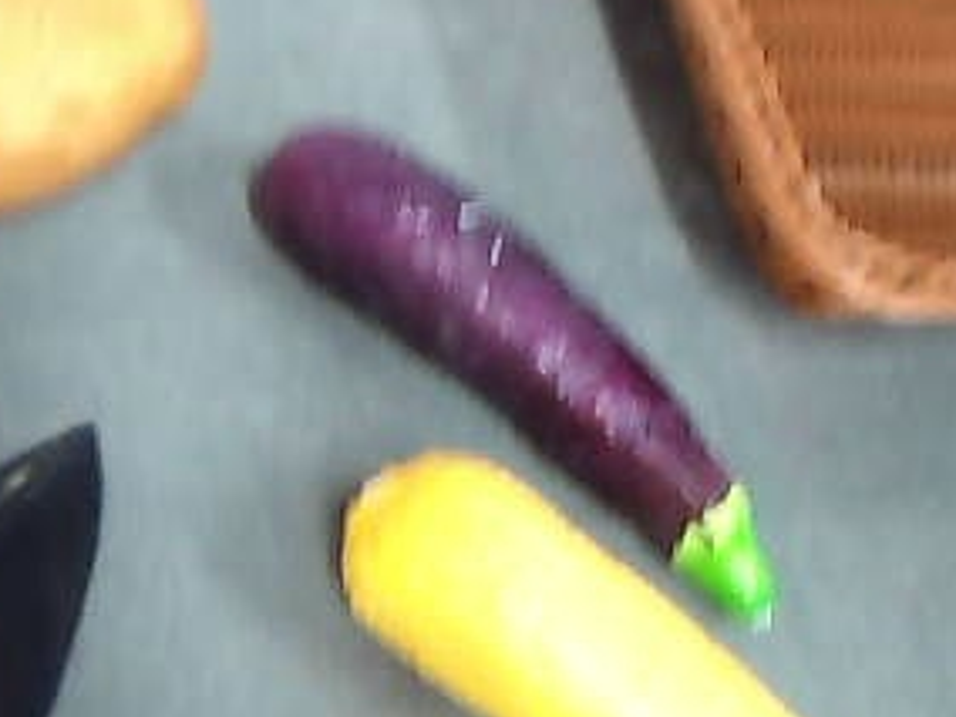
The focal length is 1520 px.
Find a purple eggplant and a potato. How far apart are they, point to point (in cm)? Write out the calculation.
Purple eggplant: pixel (382, 227), depth ~ 37.8 cm
Potato: pixel (45, 42), depth ~ 35.2 cm
Offset across the image ~ 8.5 cm
Depth offset = 37.8 - 35.2 = 2.6 cm
Straight-line distance = sqrt(offset across the image**2 + depth offset**2) = sqrt(8.5**2 + 2.6**2) = 8.9 cm
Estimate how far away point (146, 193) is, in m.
0.40
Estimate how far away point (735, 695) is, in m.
0.34
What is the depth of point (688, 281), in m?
0.45
